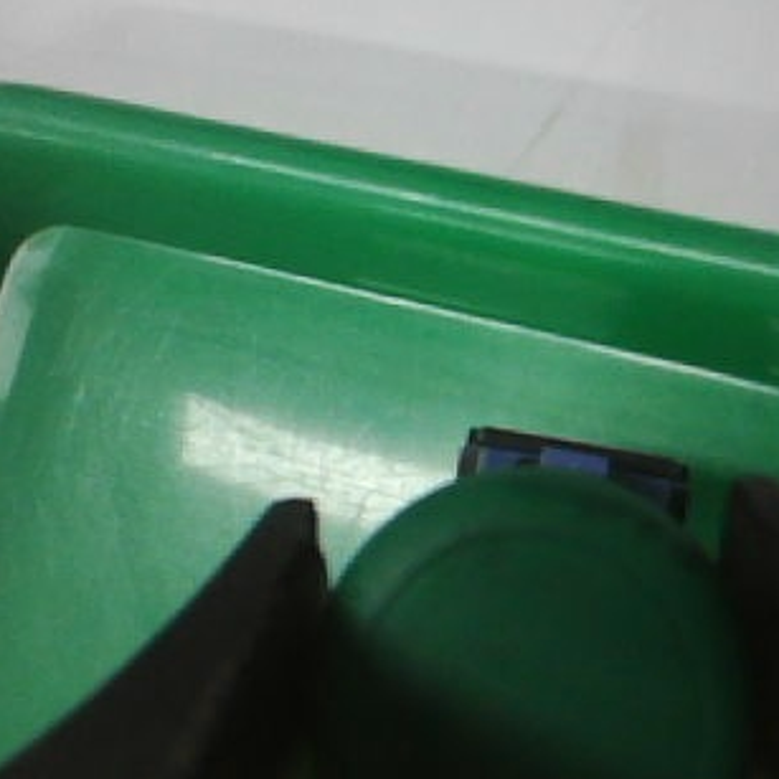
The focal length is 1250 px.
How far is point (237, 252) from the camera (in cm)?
23.1
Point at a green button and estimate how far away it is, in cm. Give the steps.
Position in the image: (534, 719)
Edge pixels: (326, 676), (739, 676)
Apparent span = 739 − 326 = 413 px
Physical span ≈ 3.1 cm
Depth = focal length × physical span / apparent span = 1250 × 3.1 / 413 = 9.4 cm
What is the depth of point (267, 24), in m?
0.245
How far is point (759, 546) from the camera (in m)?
0.099
